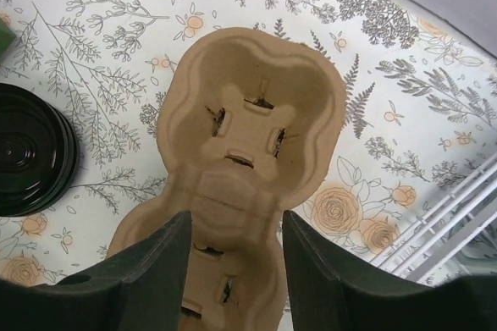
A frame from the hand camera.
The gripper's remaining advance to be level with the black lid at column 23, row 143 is 0.089 m.
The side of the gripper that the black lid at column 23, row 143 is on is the left.
